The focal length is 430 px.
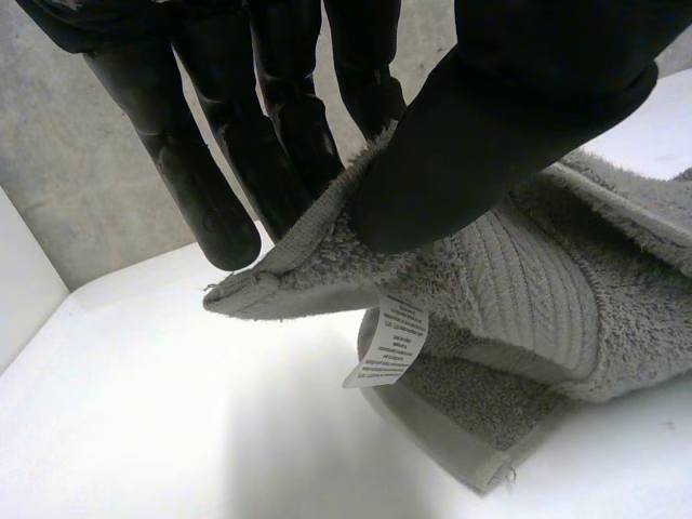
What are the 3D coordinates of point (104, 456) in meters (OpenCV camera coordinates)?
(-0.174, 0.139, 0.301)

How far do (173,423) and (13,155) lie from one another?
0.54 metres

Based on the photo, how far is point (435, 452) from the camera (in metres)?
0.22

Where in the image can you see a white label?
(389, 340)

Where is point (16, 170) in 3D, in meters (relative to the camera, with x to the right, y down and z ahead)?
(-0.483, -0.136, 0.615)

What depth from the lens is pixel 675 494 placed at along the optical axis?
0.17 metres

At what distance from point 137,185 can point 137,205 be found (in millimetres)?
33

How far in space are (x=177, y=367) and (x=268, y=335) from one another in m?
0.09

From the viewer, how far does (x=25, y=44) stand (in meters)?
0.56

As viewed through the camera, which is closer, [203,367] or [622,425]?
[622,425]

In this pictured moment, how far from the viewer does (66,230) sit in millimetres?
664

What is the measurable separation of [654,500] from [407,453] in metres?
0.11

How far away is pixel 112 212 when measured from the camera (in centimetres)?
67.0

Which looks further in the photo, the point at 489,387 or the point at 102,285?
the point at 102,285

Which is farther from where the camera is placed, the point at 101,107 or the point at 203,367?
the point at 101,107

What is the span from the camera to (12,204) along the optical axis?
62.3 centimetres

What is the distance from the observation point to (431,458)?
0.719 feet

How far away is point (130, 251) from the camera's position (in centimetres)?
70.0
